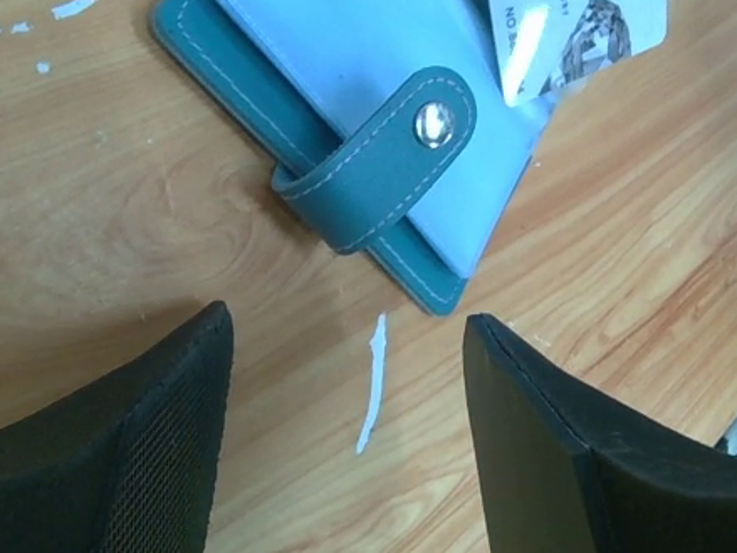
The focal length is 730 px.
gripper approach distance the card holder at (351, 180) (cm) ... 2.4
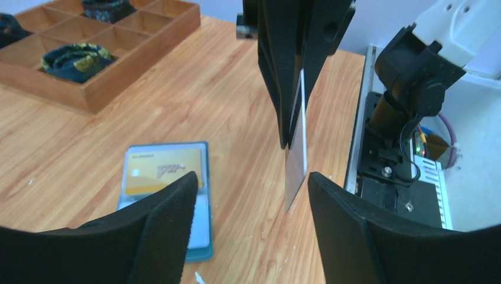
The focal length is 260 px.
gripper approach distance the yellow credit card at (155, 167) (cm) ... 9.0
